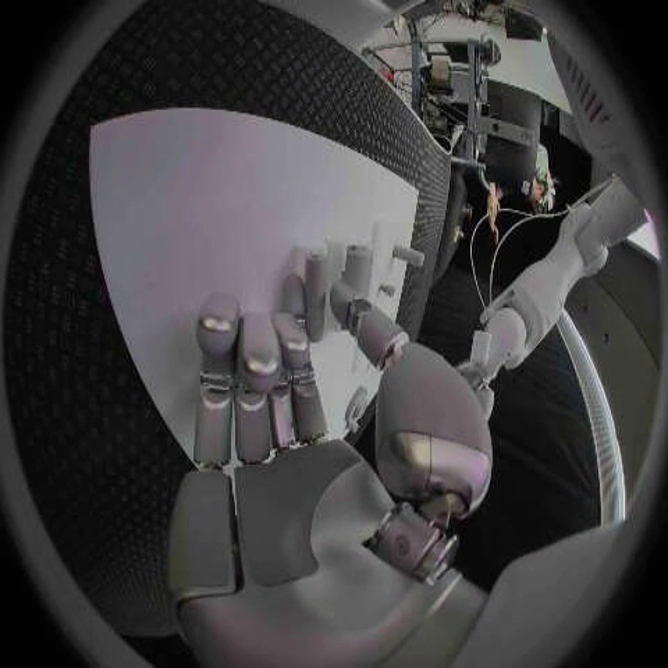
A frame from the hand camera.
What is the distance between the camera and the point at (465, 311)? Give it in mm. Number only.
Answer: 1530
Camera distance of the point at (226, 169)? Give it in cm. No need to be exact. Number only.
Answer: 7
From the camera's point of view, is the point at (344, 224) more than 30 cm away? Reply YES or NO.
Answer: NO
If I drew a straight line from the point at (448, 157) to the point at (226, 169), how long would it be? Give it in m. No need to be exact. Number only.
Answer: 0.62
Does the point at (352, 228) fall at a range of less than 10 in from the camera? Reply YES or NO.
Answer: YES
